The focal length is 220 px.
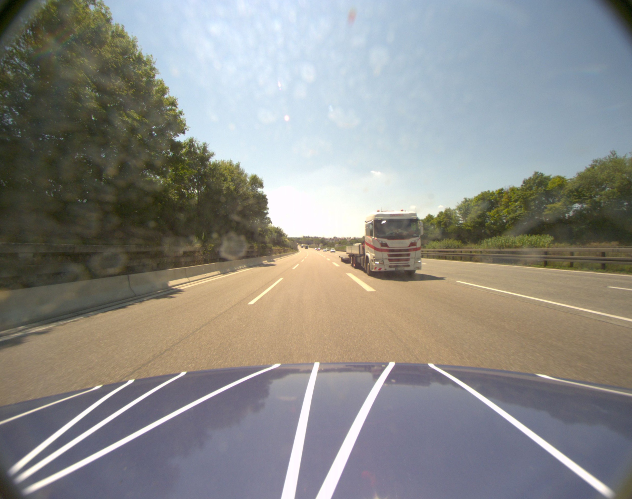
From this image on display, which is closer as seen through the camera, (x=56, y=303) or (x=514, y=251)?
(x=56, y=303)

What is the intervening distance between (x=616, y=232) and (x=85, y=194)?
5277 centimetres

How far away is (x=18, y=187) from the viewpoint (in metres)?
7.33

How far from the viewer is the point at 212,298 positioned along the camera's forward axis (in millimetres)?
8157

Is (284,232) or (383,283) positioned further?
(284,232)

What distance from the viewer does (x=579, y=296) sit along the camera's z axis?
21.8 feet

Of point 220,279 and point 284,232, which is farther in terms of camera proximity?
point 284,232

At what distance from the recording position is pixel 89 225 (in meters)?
9.67

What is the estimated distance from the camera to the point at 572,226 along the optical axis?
3390cm

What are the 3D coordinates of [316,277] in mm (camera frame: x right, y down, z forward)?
(-38, 1499, 13231)

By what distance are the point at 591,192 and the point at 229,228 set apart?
48377 mm

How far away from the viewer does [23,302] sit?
5232mm

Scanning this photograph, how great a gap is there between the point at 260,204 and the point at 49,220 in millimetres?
19040

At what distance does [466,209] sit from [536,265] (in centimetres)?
5286

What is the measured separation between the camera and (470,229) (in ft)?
189

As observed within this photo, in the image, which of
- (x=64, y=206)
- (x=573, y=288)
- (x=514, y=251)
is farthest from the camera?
(x=514, y=251)

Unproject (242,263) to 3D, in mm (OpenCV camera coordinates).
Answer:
(-6905, 1085, 20441)

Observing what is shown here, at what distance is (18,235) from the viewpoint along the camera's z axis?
6.90m

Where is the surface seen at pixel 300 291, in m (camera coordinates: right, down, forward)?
(-0.70, 1.61, 9.14)

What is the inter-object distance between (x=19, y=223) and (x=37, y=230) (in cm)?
45

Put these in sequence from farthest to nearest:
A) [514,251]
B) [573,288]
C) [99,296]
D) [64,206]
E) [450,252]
[450,252] > [514,251] > [64,206] > [573,288] > [99,296]

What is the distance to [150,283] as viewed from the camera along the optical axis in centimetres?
917

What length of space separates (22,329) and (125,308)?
205cm
